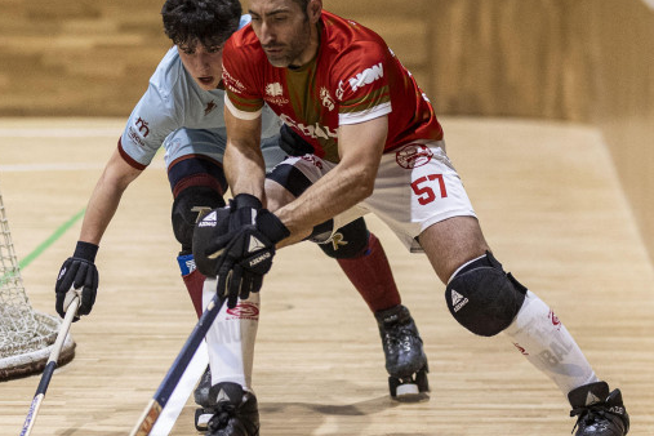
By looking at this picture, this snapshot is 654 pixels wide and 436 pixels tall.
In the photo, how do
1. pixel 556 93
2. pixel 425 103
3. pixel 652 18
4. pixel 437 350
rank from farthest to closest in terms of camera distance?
pixel 556 93
pixel 652 18
pixel 437 350
pixel 425 103

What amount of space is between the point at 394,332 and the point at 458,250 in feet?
6.03

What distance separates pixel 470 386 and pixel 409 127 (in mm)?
1750

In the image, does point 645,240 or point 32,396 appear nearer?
point 32,396

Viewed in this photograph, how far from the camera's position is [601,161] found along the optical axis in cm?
1788

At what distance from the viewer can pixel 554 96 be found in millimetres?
21107

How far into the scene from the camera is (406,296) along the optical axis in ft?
38.2

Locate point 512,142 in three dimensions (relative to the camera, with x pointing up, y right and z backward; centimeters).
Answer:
(54, 133, -1938)

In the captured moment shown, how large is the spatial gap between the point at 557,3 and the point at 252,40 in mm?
13515

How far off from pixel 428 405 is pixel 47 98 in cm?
1385

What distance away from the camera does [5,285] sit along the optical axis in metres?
10.9

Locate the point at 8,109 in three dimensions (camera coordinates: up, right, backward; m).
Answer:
(0.90, -2.64, -22.32)

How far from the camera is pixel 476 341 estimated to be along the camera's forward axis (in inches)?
403

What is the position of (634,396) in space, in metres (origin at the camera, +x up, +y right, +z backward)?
(-0.59, 1.02, -8.96)

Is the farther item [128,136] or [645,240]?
[645,240]

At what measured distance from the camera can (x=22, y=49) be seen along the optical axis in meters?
22.0

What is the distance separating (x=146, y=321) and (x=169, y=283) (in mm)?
1219

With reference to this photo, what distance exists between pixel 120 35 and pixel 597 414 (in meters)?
14.9

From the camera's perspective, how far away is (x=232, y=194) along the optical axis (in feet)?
23.8

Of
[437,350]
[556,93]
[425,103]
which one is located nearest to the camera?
[425,103]

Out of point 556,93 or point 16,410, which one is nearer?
point 16,410

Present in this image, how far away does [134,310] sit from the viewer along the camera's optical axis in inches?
440

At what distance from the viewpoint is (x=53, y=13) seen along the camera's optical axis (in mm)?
21925
